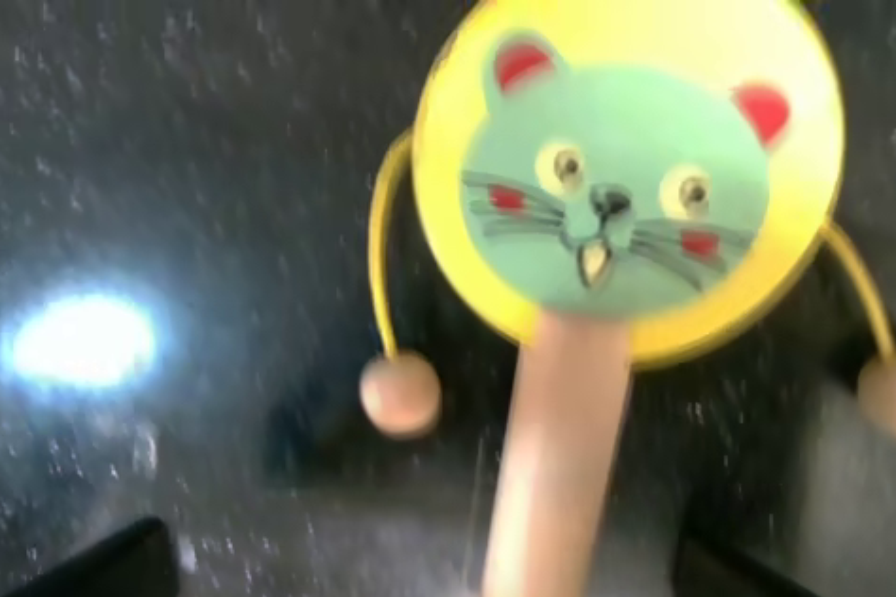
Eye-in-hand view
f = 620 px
### up or down in the image to move the gripper away from the rattle?
down

### On which side of the gripper does the rattle appear in the picture, right or left?
right

### Should the gripper move to the right or to the left in order to line up with the wooden handle?
right

